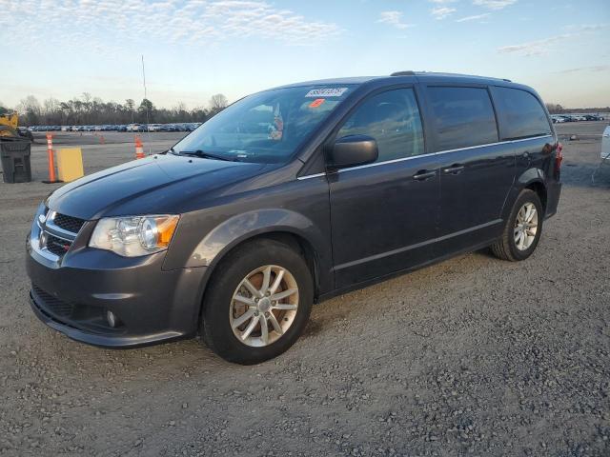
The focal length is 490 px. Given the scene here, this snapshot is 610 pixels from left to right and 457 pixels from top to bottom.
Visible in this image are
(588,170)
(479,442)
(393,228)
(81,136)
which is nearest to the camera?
(479,442)

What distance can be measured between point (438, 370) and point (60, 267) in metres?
2.38

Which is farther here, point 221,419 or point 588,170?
point 588,170

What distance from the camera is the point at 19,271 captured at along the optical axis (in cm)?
503

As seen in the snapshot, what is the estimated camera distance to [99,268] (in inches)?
108

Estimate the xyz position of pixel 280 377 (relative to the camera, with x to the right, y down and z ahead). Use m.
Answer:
(-0.15, 0.93, 3.09)

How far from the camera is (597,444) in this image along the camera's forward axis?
2.38 m

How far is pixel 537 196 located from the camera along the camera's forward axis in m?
5.39

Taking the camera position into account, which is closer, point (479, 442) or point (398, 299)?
point (479, 442)

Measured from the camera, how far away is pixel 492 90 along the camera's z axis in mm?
4891

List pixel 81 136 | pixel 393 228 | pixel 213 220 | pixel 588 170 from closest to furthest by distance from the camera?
pixel 213 220 → pixel 393 228 → pixel 588 170 → pixel 81 136

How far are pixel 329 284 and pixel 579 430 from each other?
1.72 metres

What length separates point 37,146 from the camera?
3047cm

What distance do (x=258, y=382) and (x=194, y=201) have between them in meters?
1.17

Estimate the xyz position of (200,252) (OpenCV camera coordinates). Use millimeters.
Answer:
(-605, 141, 2863)

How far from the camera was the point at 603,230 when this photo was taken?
6633 mm

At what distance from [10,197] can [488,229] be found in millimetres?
9220

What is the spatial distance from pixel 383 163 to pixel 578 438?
2168 millimetres

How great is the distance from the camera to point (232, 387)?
9.75 feet

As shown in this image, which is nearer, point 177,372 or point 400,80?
point 177,372

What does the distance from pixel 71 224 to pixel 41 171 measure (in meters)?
13.5

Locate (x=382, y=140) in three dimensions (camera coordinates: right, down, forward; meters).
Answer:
(0.60, -0.68, 3.80)

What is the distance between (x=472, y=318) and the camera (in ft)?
12.8
